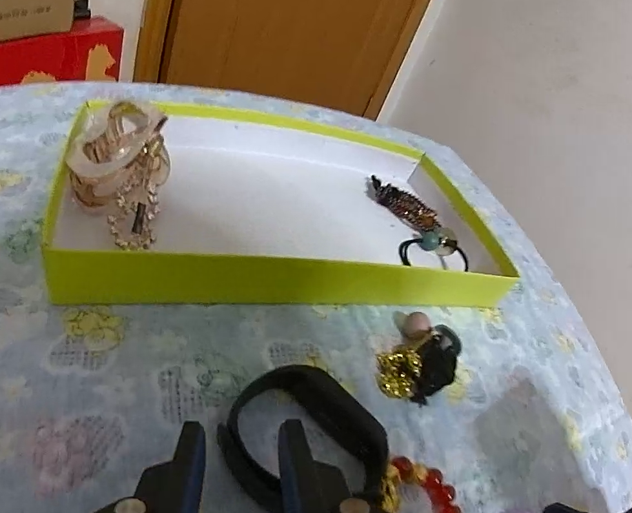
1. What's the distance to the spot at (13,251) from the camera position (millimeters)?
Looks like 152 mm.
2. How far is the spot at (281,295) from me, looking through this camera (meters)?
Depth: 0.185 m.
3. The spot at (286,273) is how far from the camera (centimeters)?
I'd say 17.4 cm.
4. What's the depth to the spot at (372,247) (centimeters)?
It's 25.6 cm away.
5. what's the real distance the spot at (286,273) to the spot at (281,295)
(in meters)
Around 0.015 m, point to point.
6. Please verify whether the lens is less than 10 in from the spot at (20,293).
yep
